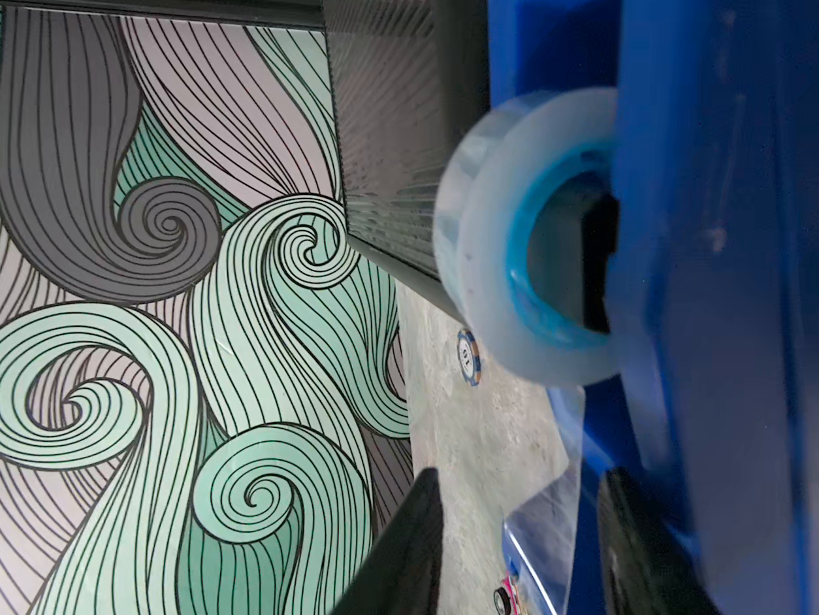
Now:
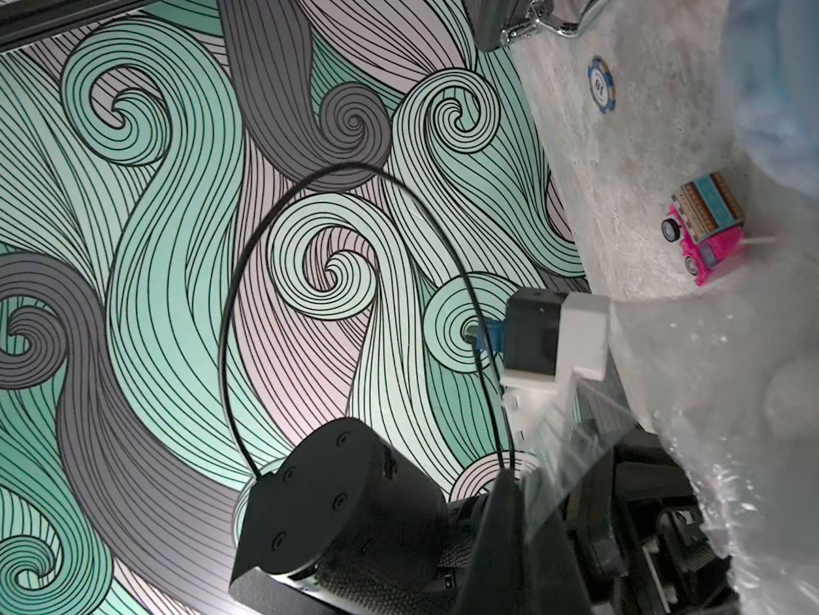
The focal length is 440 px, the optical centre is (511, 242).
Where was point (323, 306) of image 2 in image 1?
[45, 449]
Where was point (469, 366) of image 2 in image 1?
[246, 536]
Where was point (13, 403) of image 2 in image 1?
out of view
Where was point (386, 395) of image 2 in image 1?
[111, 573]
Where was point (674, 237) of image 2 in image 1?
[504, 612]
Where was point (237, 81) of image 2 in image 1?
[0, 134]
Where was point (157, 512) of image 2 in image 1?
out of view
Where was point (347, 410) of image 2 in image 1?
[39, 595]
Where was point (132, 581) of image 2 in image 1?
out of view
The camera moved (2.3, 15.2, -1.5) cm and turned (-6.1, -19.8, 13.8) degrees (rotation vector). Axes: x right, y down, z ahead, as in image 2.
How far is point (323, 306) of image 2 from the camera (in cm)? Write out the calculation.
In image 1: (45, 449)
Lens distortion: small, but non-square pixels can throw off triangulation
Depth: about 63.4 cm
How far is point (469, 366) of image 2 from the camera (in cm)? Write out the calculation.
In image 1: (246, 536)
Lens distortion: small, but non-square pixels can throw off triangulation
Depth: about 67.8 cm
